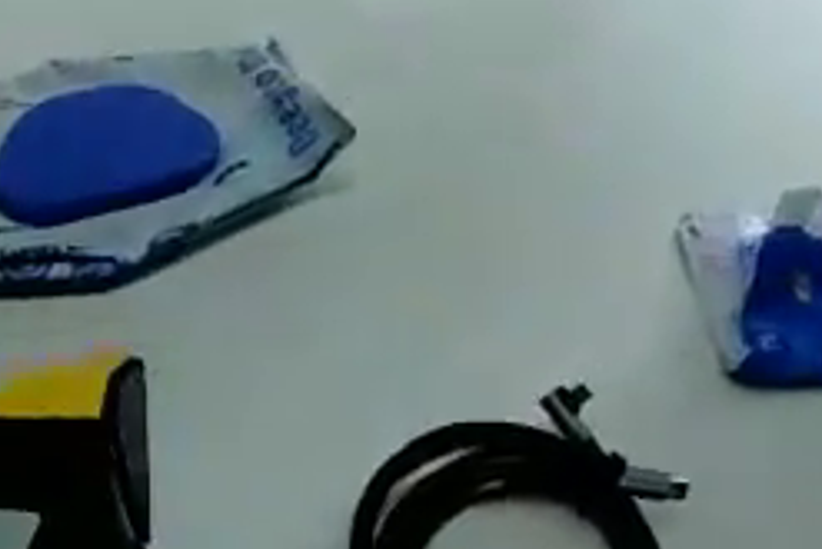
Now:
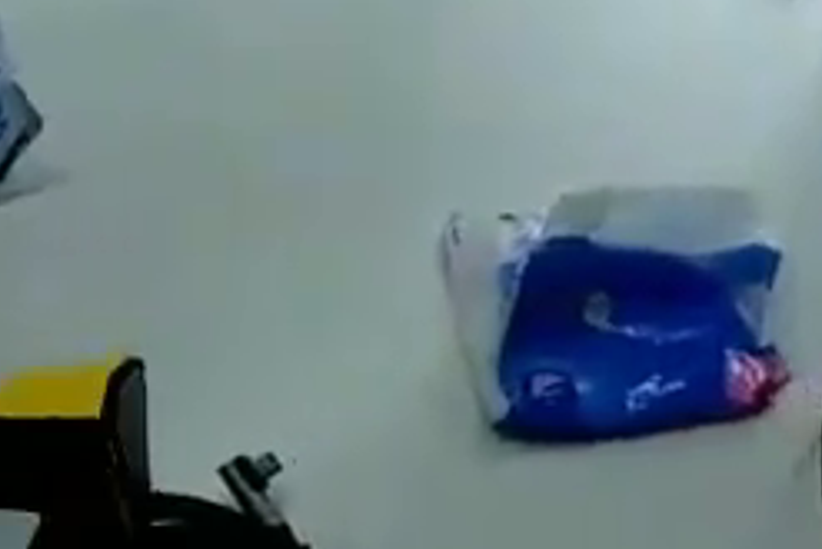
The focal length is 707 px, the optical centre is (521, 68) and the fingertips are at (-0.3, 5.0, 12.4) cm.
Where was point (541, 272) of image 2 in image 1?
[770, 252]
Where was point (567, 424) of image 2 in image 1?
[784, 372]
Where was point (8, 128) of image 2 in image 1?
[319, 137]
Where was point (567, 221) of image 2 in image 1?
[787, 214]
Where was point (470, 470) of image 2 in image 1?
[717, 405]
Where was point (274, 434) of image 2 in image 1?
[572, 373]
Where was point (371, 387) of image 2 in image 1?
[638, 342]
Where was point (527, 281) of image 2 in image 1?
[761, 258]
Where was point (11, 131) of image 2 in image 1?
[324, 140]
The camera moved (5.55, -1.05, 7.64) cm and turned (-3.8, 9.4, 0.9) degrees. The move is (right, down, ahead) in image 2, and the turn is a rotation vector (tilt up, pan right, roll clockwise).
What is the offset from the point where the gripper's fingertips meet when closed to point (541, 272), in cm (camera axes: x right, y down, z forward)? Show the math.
Match in image 1: (770, 252)
Lens distortion: too large to triangulate
Depth: about 24.0 cm
Right of the camera: about 0.7 cm
Down from the camera: about 7.1 cm
From the fingertips = (right, down, depth) - fingertips = (0.7, 7.1, 24.0) - (-0.3, 5.0, 12.4) = (1.0, 2.1, 11.6) cm
Between the fingers? no
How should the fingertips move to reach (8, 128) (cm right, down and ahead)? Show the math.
Match in image 1: (319, 137)
Lens distortion: too large to triangulate
Depth: about 21.8 cm
Right of the camera: about -19.8 cm
Down from the camera: about 2.3 cm
From the fingertips = (right, down, depth) - fingertips = (-19.8, 2.3, 21.8) - (-0.3, 5.0, 12.4) = (-19.5, -2.7, 9.4) cm
Between the fingers? no
